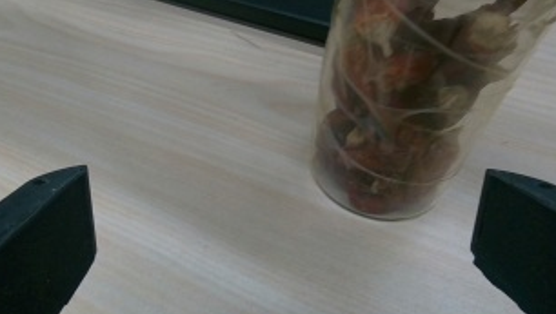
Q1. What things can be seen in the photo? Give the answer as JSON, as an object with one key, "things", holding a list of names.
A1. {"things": ["clear container with dried reddish-brown contents", "pale table surface", "dark object at the top edge", "two black gripper fingers"]}

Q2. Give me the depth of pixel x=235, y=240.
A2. 170 millimeters

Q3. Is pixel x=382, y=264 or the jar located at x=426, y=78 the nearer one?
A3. the jar located at x=426, y=78

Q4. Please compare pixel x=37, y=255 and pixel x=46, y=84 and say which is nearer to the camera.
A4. pixel x=37, y=255

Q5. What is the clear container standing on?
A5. The clear container is standing on the pale tabletop.

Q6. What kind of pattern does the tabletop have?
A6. The tabletop has a pale, streaky wood-grain pattern.

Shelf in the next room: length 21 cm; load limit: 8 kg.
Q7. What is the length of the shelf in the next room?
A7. The shelf in the next room is 21 cm long.

